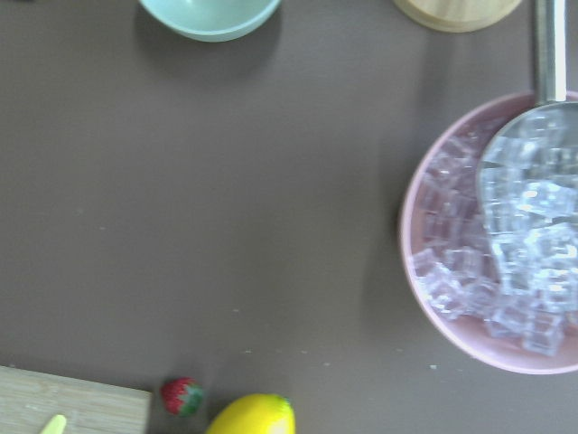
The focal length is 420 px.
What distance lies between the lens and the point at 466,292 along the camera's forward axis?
1.089 feet

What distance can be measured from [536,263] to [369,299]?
141mm

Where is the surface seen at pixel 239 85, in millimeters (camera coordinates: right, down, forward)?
(-46, -121, 388)

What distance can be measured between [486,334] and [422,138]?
17.9cm

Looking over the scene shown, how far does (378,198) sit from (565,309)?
16.9cm

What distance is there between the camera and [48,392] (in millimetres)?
371

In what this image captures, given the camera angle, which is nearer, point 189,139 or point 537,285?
point 537,285

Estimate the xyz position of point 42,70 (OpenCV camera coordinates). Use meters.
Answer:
(-0.229, -0.134, 0.386)

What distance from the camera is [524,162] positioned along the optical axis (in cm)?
29.9

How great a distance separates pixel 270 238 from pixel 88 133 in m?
0.19

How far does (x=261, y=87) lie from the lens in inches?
15.27

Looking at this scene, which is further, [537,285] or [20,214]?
[20,214]

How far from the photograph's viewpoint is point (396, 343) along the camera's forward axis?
0.39m

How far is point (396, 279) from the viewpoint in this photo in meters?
0.39

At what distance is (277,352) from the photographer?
15.17 inches

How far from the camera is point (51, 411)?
0.37 m

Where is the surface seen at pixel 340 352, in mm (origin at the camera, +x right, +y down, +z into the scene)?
(47, 126, 385)

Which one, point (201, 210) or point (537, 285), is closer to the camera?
point (537, 285)

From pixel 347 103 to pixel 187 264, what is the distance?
8.29 inches

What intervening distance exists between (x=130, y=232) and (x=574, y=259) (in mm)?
363

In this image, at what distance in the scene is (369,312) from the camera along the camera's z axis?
1.266 feet
